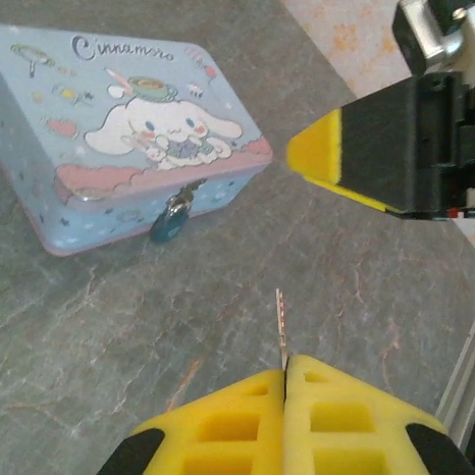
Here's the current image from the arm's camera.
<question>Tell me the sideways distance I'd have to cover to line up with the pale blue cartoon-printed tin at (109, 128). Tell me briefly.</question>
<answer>Approximately 11.0 centimeters to the left.</answer>
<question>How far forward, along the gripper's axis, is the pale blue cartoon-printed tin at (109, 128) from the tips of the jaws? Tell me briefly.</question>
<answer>About 18.0 centimeters along the axis.</answer>
